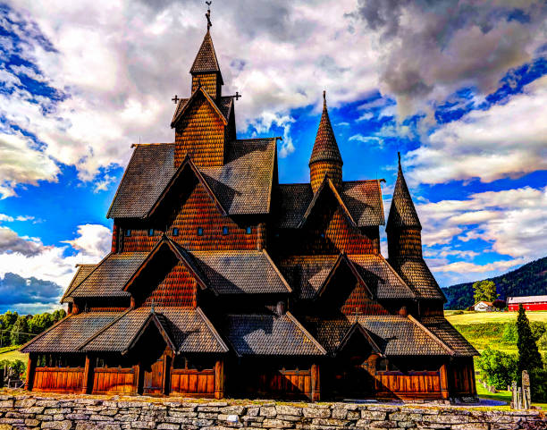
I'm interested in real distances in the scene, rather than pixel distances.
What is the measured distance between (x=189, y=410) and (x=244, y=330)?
25.4 feet

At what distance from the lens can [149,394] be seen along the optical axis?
17.7 m

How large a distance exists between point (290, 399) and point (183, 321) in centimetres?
582

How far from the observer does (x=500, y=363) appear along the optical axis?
32812 mm

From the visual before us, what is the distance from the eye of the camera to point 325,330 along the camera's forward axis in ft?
66.7

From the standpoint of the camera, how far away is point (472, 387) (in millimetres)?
20578

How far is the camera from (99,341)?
714 inches

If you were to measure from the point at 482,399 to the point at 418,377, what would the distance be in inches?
255

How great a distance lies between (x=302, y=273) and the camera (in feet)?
72.3

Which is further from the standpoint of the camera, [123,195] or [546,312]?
[546,312]

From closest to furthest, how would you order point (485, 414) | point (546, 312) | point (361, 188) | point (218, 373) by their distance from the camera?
1. point (485, 414)
2. point (218, 373)
3. point (361, 188)
4. point (546, 312)

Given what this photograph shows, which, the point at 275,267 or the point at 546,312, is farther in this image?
the point at 546,312

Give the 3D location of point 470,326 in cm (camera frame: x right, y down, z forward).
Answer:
(3010, 1706, 6412)

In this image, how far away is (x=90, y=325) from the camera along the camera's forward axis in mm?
20109

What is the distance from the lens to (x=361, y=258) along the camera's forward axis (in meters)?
22.4

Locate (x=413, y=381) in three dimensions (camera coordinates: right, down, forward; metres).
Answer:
(6.40, 7.60, 19.20)

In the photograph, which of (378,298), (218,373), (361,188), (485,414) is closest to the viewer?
(485,414)

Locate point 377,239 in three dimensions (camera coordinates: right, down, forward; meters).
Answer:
(5.65, 1.31, 22.78)

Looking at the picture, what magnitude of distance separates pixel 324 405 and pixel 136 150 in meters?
20.6

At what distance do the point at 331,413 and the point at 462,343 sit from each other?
40.8 feet

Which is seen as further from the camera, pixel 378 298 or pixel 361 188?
pixel 361 188

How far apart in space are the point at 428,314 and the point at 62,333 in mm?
18222

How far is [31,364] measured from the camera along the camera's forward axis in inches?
773
